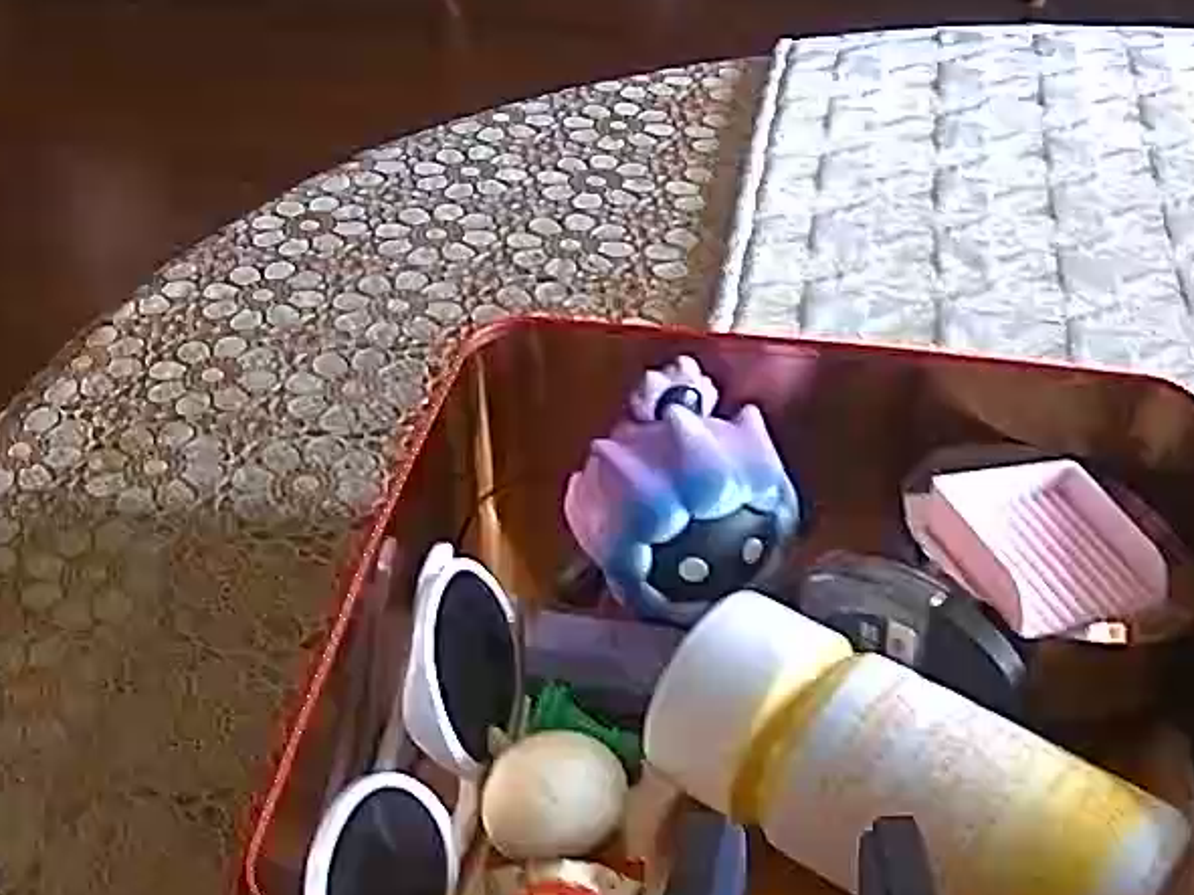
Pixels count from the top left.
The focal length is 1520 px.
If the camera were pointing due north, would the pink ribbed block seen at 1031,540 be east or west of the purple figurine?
East
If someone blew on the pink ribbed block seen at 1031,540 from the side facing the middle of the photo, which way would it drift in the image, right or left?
Right
